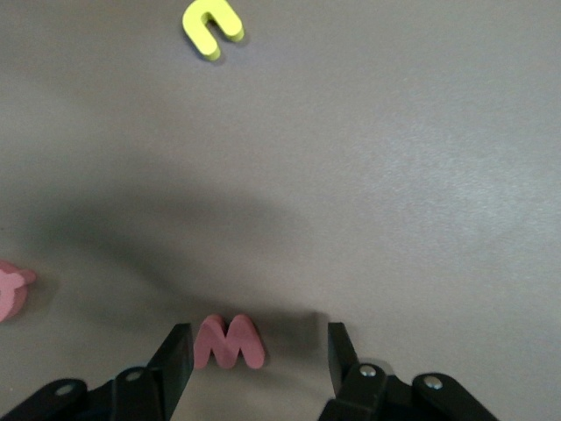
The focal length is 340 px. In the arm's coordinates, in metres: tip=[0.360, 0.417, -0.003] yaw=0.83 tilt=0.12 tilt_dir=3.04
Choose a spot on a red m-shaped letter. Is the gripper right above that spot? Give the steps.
Red m-shaped letter: pixel (228, 342)
Spot straight below the gripper: (261, 332)
Offset right in the picture ≈ -0.016 m
Offset up in the picture ≈ -0.004 m
Picture right, in the arm's axes = (cos(yaw), sin(yaw)) = (cos(0.83), sin(0.83)) = (0.675, 0.738)
Picture up, in the arm's axes = (-sin(yaw), cos(yaw)) = (-0.738, 0.675)
Move = offset right × picture right + offset up × picture up = -0.016 × (0.675, 0.738) + (-0.004) × (-0.738, 0.675) = (-0.008, -0.015) m
Target = tip + move = (0.360, 0.417) + (-0.008, -0.015) = (0.352, 0.402) m
Length of the move = √((-0.008)² + (-0.015)²) = 0.017 m
Lined up (within 0.02 m)? 0.017 < 0.02, so yes
